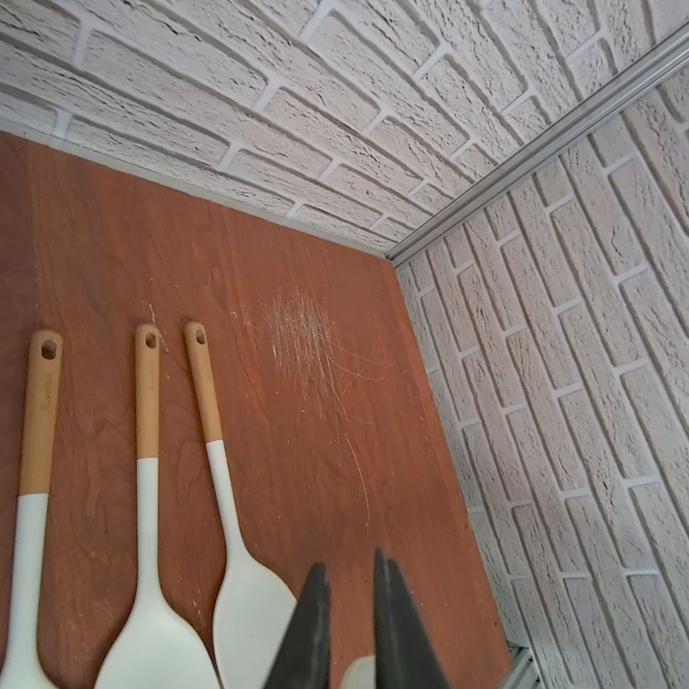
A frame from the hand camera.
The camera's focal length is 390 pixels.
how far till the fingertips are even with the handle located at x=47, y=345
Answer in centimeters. 21.8 centimeters
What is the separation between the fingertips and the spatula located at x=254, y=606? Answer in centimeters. 30.8 centimeters
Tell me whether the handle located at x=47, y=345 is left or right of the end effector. left
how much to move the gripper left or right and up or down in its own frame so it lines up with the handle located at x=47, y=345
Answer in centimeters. left by 24.7 centimeters, down by 4.5 centimeters
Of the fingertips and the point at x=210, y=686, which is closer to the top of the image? the fingertips
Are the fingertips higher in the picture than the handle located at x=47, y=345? no
